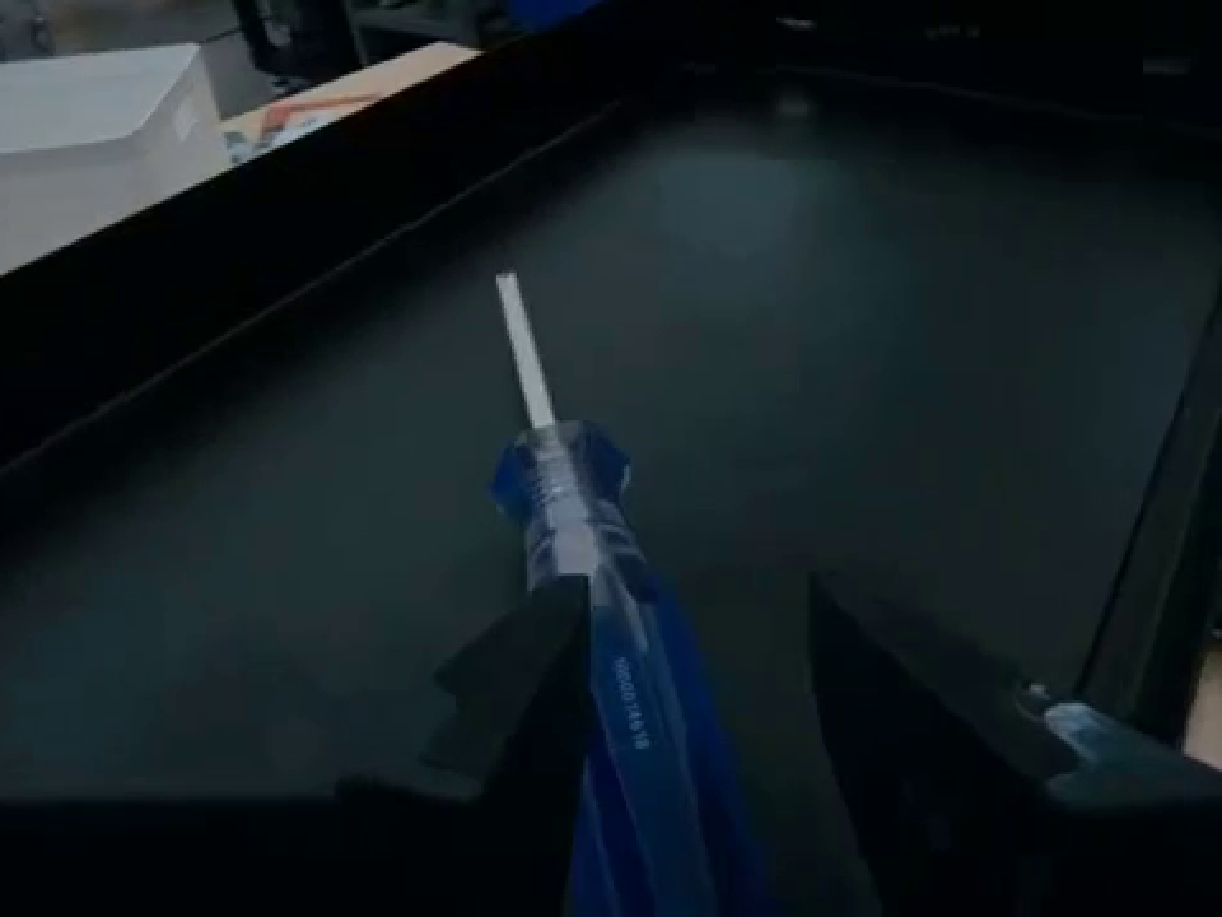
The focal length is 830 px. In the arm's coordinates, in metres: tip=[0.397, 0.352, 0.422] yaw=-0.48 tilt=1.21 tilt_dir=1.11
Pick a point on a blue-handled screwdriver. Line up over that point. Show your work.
Blue-handled screwdriver: pixel (591, 551)
Going straight down, the gripper lands at: (695, 648)
Error right in the image: about -0.015 m
Error up in the image: about 0.020 m
Image right, in the arm's axes = (cos(yaw), sin(yaw)) = (cos(-0.48), sin(-0.48)) = (0.887, -0.462)
Image up, in the arm's axes = (-sin(yaw), cos(yaw)) = (0.462, 0.887)
Move = error right * image right + error up * image up = -0.015 * (0.887, -0.462) + 0.020 * (0.462, 0.887) = (-0.004, 0.025) m
Target = tip + move = (0.397, 0.352) + (-0.004, 0.025) = (0.393, 0.377) m
Length of the move = sqrt((-0.004)^2 + 0.025^2) = 0.025 m
Lined up before moving (within 0.02 m)? 0.025 >= 0.02, so no
